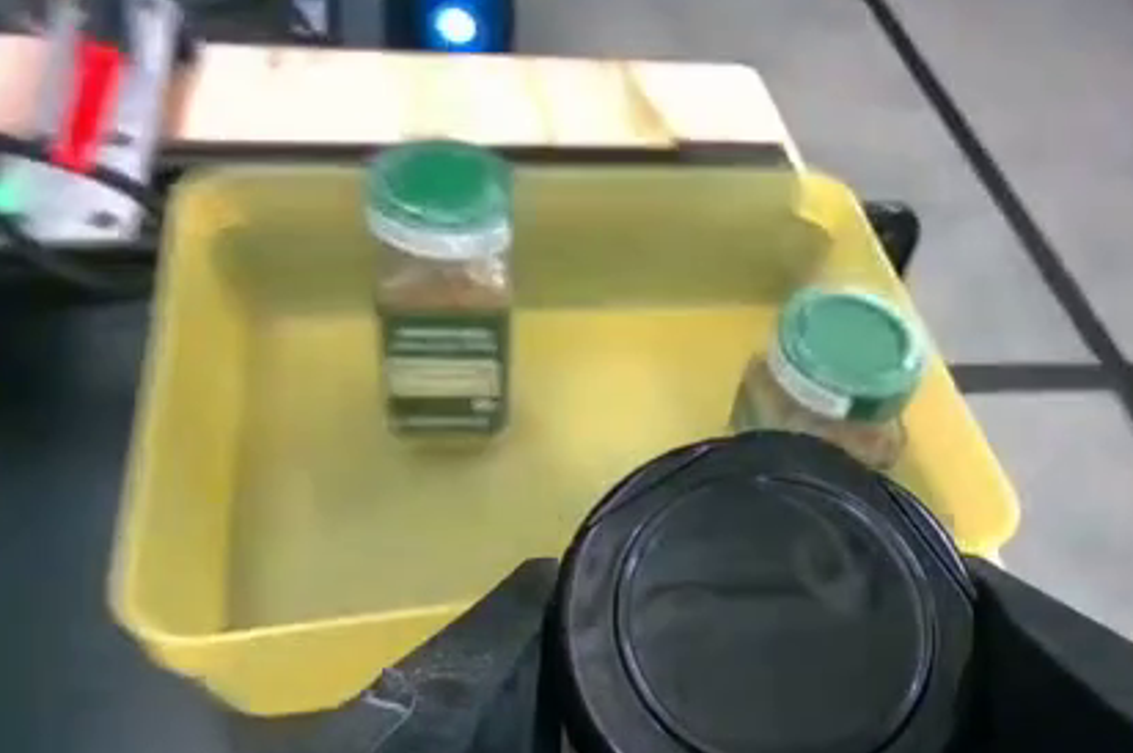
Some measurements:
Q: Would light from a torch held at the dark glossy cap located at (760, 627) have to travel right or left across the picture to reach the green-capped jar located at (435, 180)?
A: left
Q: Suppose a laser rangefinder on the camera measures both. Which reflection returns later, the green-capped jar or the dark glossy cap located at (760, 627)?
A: the green-capped jar
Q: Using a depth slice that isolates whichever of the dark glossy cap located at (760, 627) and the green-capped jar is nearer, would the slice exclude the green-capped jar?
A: yes
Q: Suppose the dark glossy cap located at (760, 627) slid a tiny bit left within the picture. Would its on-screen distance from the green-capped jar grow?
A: no
